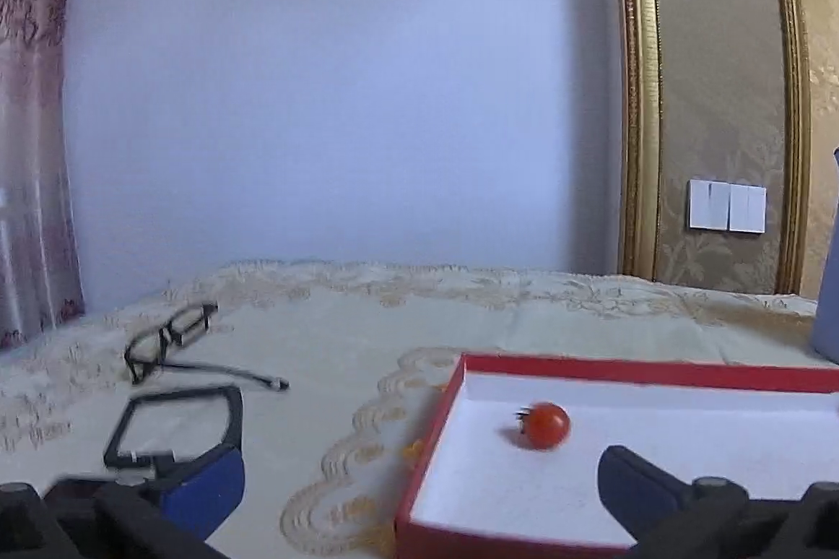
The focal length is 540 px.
[request] Could you tell me the width of the small red tomato near (544, 423)? Roughly is fine.
[reply] Something like 3 cm.
[request] I want to know how far the small red tomato near (544, 423) is from the camera. Roughly is fine.
[reply] It's roughly 31 cm from the lens.
[request] How far back from the lens is the red box near (507, 515)? Roughly is fine.
[reply] Estimated at 26 cm.
[request] distance the small red tomato near (544, 423) and the red box near (507, 515)
Roughly is fine.
[reply] Around 7 cm.
